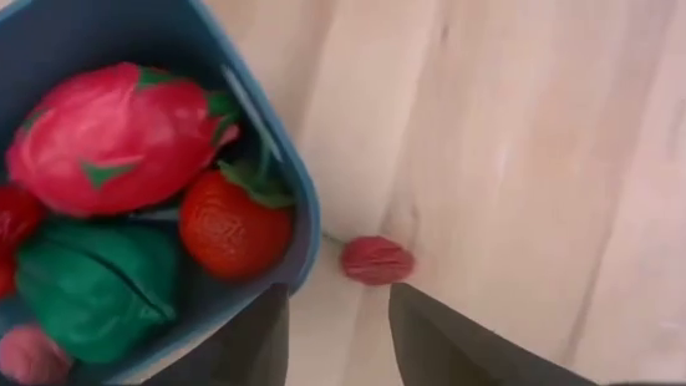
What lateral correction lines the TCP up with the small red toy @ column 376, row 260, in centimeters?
Probably 1.7 cm to the right.

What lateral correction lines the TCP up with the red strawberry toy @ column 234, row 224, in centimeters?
Probably 3.5 cm to the left.

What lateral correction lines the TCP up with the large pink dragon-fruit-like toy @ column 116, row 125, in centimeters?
Probably 6.9 cm to the left.

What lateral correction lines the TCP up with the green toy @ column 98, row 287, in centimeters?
Probably 8.1 cm to the left.

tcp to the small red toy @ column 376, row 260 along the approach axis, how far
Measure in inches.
Approximately 2.0 in.

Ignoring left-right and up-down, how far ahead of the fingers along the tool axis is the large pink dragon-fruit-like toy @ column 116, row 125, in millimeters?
That'd be 30 mm.

